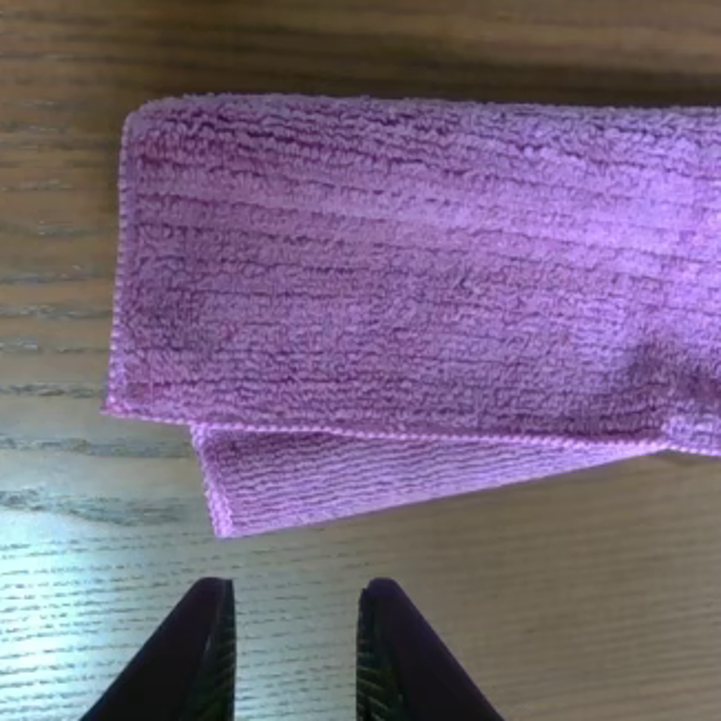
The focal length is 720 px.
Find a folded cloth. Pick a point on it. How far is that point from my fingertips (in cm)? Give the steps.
Where the fingertips would meet: pixel (283, 613), depth ≈ 9.5 cm
Folded cloth: pixel (529, 293), depth ≈ 18.8 cm
Ahead = object depth - fingertip depth = 18.8 - 9.5 = 9.3 cm
Right of the fingertips ≈ 6.4 cm
Down from the fingertips ≈ -5.1 cm
Distance = √(ahead² + right² + down²) = √(9.3² + 6.4² + (-5.1)²) = 12.4 cm
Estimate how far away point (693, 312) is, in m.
0.20
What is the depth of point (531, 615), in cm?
23.1
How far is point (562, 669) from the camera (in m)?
0.24
